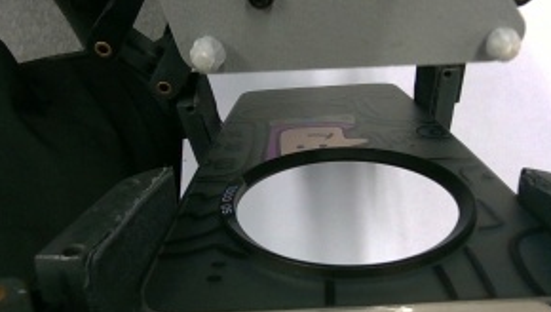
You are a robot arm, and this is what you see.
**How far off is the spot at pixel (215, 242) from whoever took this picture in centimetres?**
8.2

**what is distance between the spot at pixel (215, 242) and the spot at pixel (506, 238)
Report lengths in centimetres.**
5.7

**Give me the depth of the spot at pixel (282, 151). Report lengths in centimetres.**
12.2

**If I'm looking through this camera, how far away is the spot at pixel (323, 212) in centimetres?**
22.7

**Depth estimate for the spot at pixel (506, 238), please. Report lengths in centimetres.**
7.6

